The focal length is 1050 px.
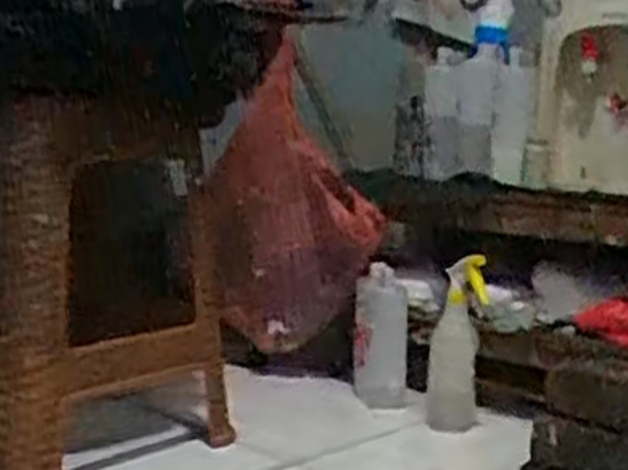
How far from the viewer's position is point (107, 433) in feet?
4.906

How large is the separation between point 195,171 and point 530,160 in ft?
1.518

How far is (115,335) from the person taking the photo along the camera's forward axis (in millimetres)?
1340

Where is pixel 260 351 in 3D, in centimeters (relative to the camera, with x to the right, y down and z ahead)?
(-8.1, 17.7, 160.7)

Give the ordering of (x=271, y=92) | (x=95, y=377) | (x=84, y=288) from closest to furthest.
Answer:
1. (x=84, y=288)
2. (x=95, y=377)
3. (x=271, y=92)

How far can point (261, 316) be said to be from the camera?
5.070ft

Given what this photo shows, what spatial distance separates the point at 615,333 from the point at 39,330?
726mm

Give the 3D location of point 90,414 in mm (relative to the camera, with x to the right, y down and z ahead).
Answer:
(-293, 237, 1421)

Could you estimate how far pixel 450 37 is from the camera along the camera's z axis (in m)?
1.526

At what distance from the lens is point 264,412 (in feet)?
5.008

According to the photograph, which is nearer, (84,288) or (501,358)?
(84,288)

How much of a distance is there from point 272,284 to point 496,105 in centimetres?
40.1

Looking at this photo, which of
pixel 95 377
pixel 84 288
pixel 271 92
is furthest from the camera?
pixel 271 92

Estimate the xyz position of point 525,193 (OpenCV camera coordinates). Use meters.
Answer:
(0.289, -0.056, 1.419)

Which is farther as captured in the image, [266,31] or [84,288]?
[266,31]

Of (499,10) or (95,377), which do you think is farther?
(499,10)

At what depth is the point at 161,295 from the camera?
4.471 feet

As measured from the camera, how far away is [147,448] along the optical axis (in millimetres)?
1352

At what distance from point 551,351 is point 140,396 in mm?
570

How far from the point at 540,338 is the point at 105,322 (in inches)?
22.92

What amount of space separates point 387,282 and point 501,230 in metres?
0.187

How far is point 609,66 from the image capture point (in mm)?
1369

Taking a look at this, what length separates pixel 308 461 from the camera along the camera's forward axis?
1350 mm
